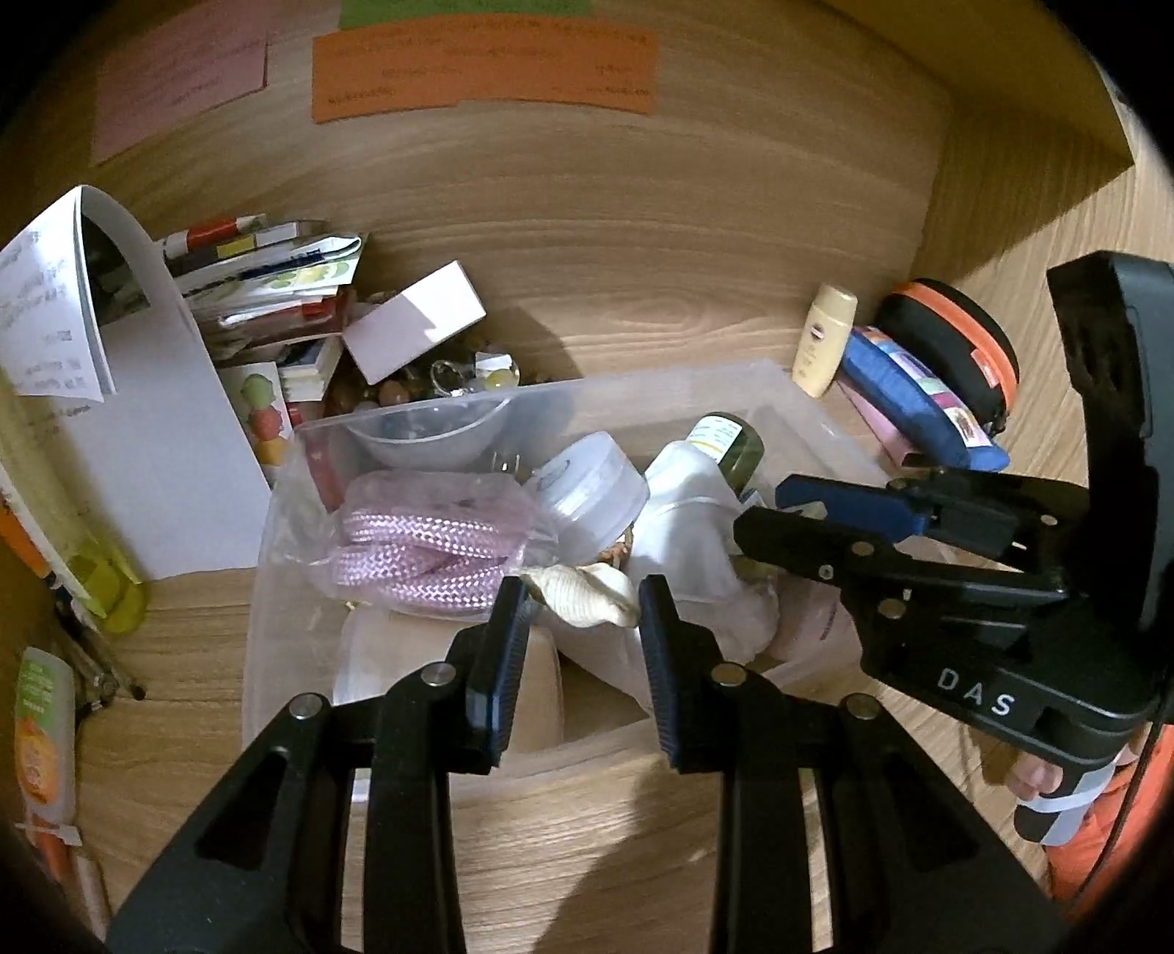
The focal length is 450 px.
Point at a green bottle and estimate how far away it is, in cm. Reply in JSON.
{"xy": [719, 435], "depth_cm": 22.1}
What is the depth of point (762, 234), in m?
0.297
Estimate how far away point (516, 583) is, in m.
0.115
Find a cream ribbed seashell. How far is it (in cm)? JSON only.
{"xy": [593, 594], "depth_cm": 11.9}
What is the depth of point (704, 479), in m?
0.185
